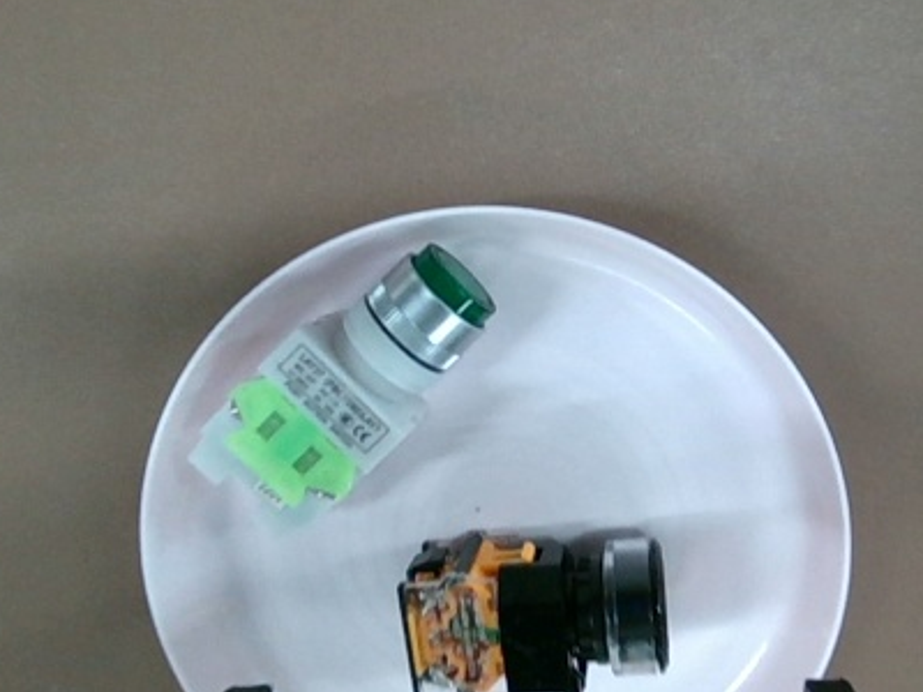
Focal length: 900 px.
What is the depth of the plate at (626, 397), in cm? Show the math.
Real size ≈ 18.4 cm
Opposite edges: (141, 538), (848, 538)
Apparent size = 848 - 141 = 707 px
Depth = focal length · real size / apparent size = 900 · 18.4 / 707 = 23.4 cm
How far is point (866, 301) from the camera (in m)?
0.237
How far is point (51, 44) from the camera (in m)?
0.223
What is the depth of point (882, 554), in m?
0.253
